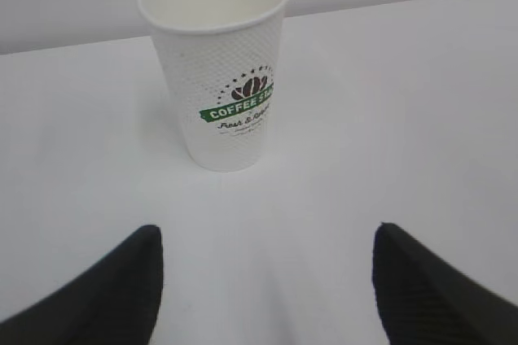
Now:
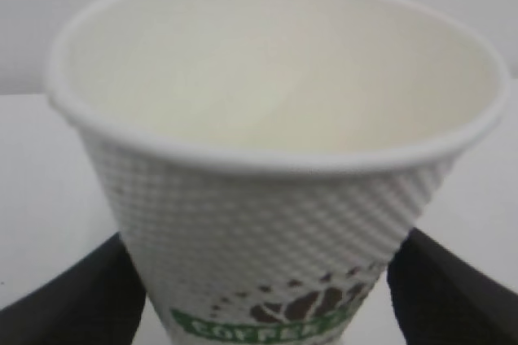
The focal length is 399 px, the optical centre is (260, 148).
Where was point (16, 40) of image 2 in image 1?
[73, 15]
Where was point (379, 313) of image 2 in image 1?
[306, 132]
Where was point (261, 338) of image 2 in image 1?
[237, 109]
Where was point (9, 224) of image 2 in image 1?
[106, 114]
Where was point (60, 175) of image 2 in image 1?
[125, 90]
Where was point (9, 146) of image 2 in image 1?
[89, 79]
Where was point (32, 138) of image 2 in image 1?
[101, 74]
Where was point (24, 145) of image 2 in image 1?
[98, 77]
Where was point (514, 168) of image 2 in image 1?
[400, 59]
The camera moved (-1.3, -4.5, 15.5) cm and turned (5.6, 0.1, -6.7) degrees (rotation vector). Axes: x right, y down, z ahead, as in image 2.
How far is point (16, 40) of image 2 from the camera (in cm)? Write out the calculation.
In image 1: (73, 15)
Lens distortion: small
With the camera's turn undone = (73, 15) rotated by (-5.6, -0.1, 6.7) degrees = (92, 37)
Shift in x = 92 - 16 = 76 px
Pixels from centre = 92 - 260 = -168 px
Depth = (focal length * move right - pixels from centre * move ahead) / shift = (399 * (-1.3) - (-168) * 15.5) / 76 = (-518.7 - (-2604)) / 76 = 2085.3 / 76 = 27.4 cm
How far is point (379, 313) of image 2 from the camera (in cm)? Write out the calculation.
In image 1: (306, 132)
Lens distortion: small
With the camera's turn undone = (306, 132) rotated by (-5.6, -0.1, 6.7) degrees = (305, 176)
Shift in y = 176 - 313 = -137 px
Pixels from centre = 176 - 148 = 28 px
Depth = (focal length * move down - pixels from centre * move ahead) / shift = (399 * (-4.5) - 28 * 15.5) / (-137) = (-1795.5 - 434) / (-137) = -2229.5 / (-137) = 16.3 cm
